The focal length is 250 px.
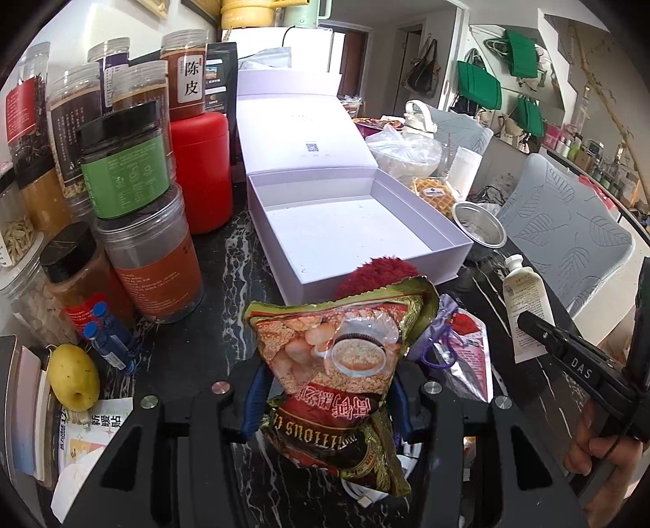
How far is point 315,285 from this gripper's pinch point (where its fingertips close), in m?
0.065

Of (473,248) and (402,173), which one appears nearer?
(473,248)

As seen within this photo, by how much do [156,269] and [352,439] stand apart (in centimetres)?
18.1

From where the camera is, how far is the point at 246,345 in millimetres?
204

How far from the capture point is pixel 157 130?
12.6 centimetres

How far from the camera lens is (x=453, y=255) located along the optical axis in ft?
0.842

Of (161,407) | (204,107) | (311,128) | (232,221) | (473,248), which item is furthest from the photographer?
(311,128)

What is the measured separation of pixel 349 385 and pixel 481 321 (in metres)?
0.242

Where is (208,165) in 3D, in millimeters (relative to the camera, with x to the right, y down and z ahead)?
(-136, -128, 251)

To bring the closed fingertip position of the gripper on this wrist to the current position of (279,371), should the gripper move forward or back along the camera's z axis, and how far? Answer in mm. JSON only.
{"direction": "back", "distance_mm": 49}

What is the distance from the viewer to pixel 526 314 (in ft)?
0.560

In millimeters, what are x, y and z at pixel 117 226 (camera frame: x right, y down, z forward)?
(-147, -35, 130)

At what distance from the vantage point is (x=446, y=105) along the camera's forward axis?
1.487 metres

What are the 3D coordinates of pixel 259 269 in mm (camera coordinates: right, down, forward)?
(-71, -6, 272)

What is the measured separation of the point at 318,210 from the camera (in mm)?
368

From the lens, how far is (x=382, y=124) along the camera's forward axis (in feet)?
1.810

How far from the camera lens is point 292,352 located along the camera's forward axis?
0.083 meters

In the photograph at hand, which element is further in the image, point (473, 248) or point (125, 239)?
point (473, 248)

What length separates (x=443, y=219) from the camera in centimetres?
30.1

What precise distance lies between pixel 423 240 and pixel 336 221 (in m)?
0.131

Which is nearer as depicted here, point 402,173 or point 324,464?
point 324,464

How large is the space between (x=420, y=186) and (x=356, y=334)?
1.278 feet

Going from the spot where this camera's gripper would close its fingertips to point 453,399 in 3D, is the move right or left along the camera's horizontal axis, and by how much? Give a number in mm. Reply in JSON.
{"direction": "right", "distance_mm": 44}

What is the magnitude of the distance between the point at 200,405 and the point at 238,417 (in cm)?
1.3

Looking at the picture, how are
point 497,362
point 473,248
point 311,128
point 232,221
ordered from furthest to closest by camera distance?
point 311,128 > point 232,221 > point 473,248 > point 497,362

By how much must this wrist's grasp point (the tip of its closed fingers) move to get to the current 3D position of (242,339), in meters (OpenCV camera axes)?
(-0.071, 0.022, 0.077)

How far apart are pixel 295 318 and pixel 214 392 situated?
0.135ft
